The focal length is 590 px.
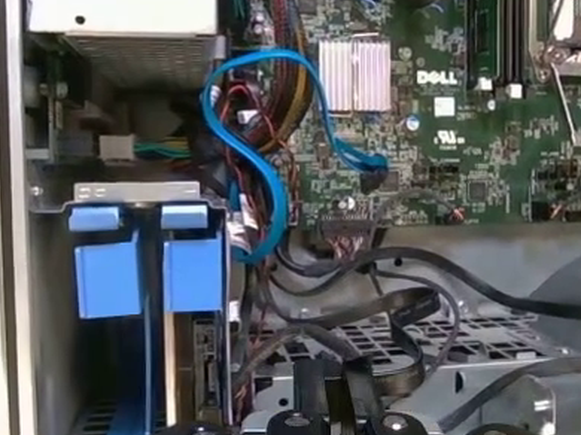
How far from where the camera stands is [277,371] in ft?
0.941

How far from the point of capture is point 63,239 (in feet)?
0.794

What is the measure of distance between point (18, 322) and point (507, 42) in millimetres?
314

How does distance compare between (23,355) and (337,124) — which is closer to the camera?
(23,355)

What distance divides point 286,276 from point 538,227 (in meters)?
0.175

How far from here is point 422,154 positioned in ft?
1.202

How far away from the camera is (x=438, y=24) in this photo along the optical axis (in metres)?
0.361

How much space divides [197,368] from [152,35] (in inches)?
4.76

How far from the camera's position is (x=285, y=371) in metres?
0.287

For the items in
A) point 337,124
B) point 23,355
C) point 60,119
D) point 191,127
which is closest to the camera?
point 23,355

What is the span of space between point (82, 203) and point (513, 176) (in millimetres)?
278

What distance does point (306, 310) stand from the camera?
0.372m

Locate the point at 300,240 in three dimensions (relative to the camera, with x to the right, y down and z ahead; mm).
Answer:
(6, 14, 361)

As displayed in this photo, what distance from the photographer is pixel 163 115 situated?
0.334 meters

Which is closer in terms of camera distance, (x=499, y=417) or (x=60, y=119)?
(x=60, y=119)

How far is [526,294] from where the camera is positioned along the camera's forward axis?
0.399 metres

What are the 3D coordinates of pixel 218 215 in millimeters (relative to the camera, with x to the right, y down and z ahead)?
(-27, -1, 218)

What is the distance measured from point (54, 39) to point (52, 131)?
0.034 meters

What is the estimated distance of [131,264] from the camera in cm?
21.0

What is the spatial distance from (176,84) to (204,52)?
81 millimetres

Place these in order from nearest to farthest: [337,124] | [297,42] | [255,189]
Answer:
[297,42]
[255,189]
[337,124]

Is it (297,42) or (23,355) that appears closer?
(23,355)

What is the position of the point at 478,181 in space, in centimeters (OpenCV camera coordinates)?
(12.0, -2.3, 37.6)
